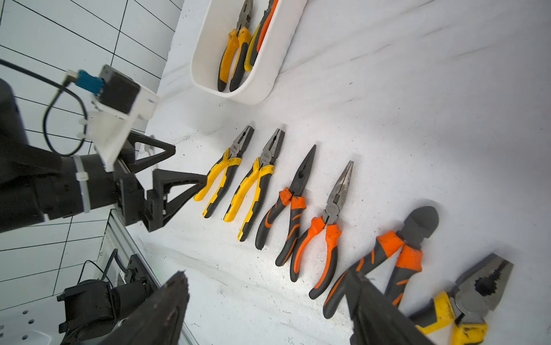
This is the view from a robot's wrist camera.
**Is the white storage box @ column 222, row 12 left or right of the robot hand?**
Left!

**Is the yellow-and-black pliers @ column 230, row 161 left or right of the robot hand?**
Left!

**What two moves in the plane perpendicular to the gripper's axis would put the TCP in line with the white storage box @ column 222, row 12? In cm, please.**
The alignment correction needed for the white storage box @ column 222, row 12 in the gripper's frame is 8.6 cm to the left and 17.6 cm up.

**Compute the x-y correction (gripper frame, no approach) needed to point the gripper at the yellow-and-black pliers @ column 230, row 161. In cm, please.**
The gripper should go 6.7 cm to the left and 4.6 cm down.

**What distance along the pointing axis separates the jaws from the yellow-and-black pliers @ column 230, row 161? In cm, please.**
24.6 cm more.

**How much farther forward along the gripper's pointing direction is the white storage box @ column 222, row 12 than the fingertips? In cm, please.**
Roughly 38.0 cm.

